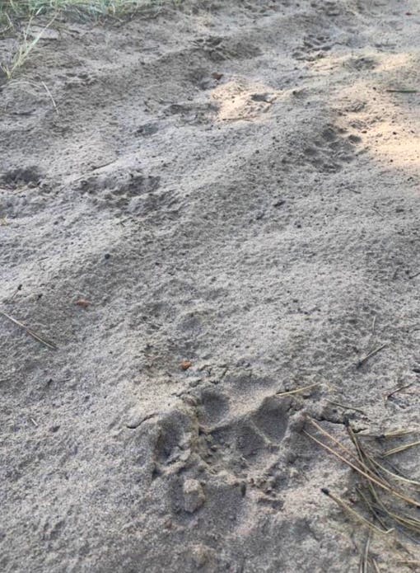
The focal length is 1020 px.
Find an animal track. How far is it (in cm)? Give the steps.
Position in the image: (128, 192)
Endpoints: (79, 183), (176, 201)
Apparent size = √((176 − 79)² + (201 − 183)²) = 99 px
Real size ≈ 11.0 cm
Distance from the camera = focal length × real size / apparent size = 1020 × 11.0 / 99 = 113.3 cm
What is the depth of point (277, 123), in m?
1.23
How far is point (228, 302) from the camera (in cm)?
99.4
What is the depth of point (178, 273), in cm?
103.0
